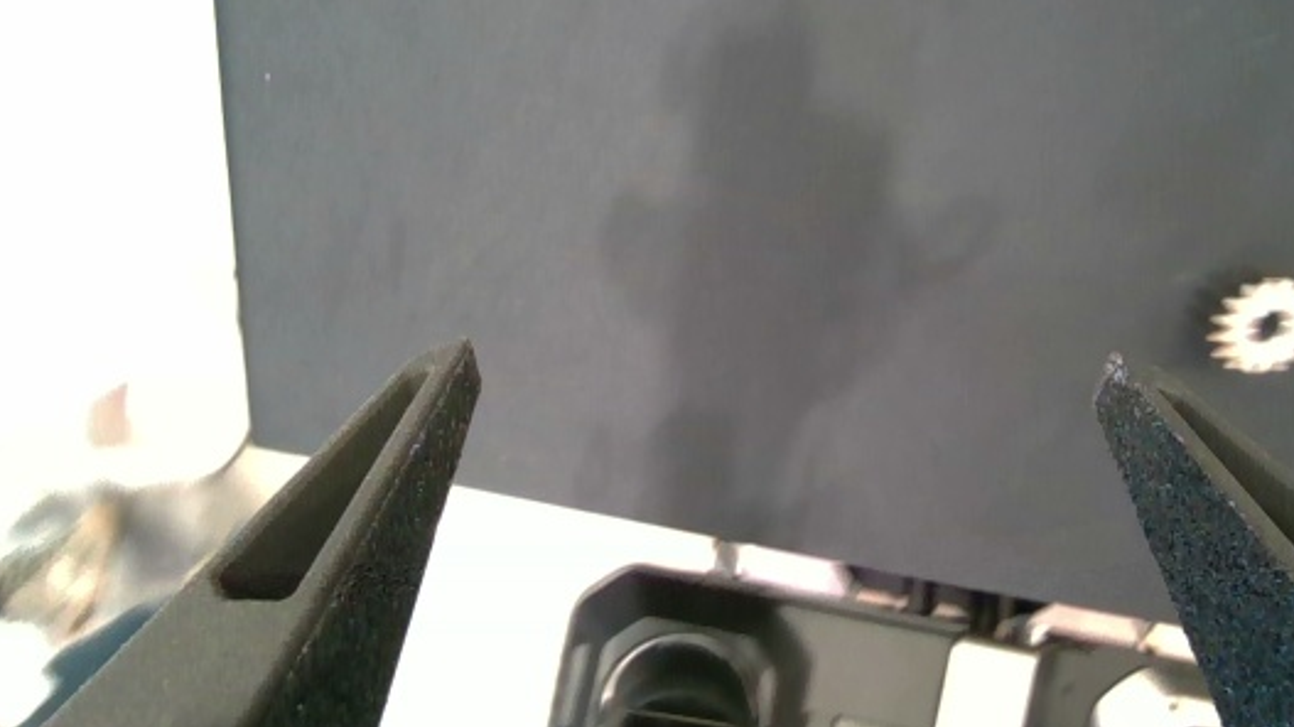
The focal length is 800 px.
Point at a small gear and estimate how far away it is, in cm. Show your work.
Pixel: (1270, 322)
Endpoints: (1270, 278), (1270, 372)
Apparent size = 372 - 278 = 94 px
Physical size: about 4.1 cm
Depth = focal length * physical size / apparent size = 800 * 4.1 / 94 = 34.9 cm
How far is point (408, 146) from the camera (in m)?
0.34
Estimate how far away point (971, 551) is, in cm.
41.0
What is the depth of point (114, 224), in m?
0.36
